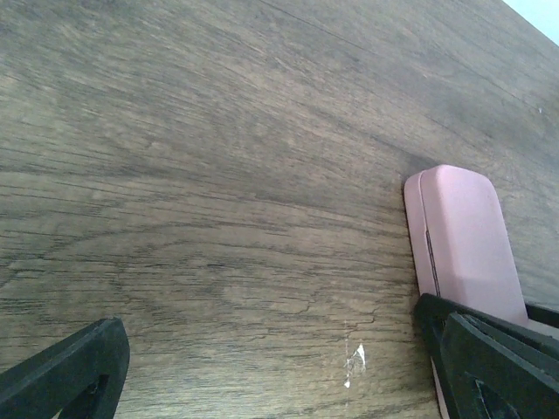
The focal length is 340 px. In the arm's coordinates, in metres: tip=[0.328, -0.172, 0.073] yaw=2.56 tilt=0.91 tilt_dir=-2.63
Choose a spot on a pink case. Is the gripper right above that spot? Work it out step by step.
Pink case: at (460, 246)
Going straight down, the gripper lands at: (209, 336)
Gap right in the picture: about 0.140 m
Gap up in the picture: about 0.050 m
Picture right, in the arm's axes = (cos(yaw), sin(yaw)) = (cos(2.56), sin(2.56)) = (-0.836, 0.549)
Picture up, in the arm's axes = (-sin(yaw), cos(yaw)) = (-0.549, -0.836)
Move = gap right * picture right + gap up * picture up = 0.140 * (-0.836, 0.549) + 0.050 * (-0.549, -0.836) = (-0.144, 0.035) m
New position = tip + move = (0.328, -0.172) + (-0.144, 0.035) = (0.184, -0.137) m
Length of the move = sqrt((-0.144)^2 + 0.035^2) = 0.148 m
Lined up (within 0.02 m)? 0.148 >= 0.02, so no
